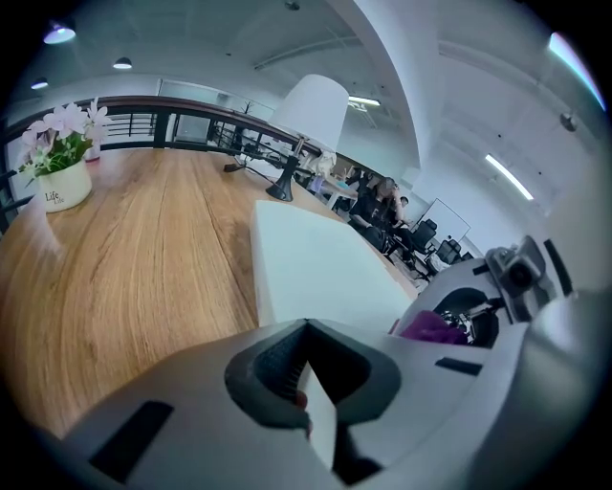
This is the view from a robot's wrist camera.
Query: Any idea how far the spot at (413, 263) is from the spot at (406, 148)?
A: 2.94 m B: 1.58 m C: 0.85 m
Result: A: 2.94 m
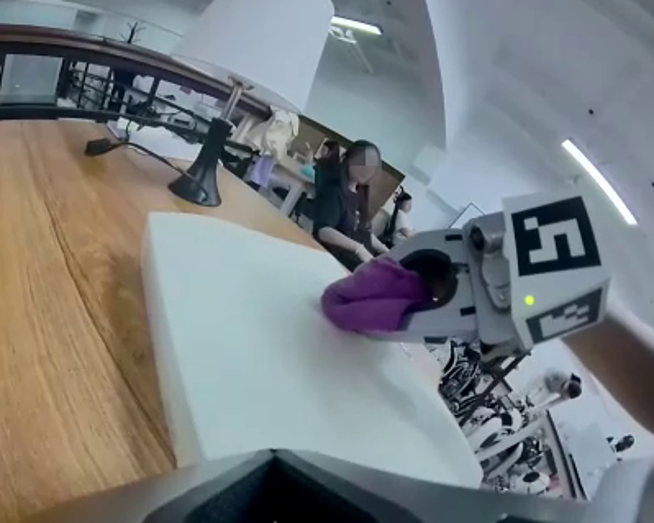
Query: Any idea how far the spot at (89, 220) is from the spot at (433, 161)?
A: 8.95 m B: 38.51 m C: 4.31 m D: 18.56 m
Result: C: 4.31 m
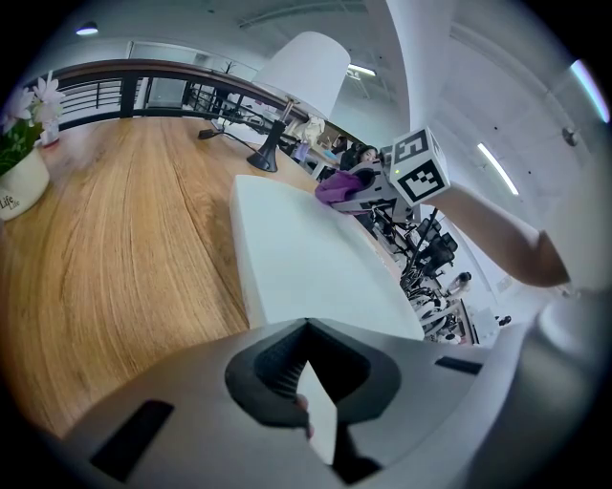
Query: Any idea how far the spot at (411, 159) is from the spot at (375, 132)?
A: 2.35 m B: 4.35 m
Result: B: 4.35 m
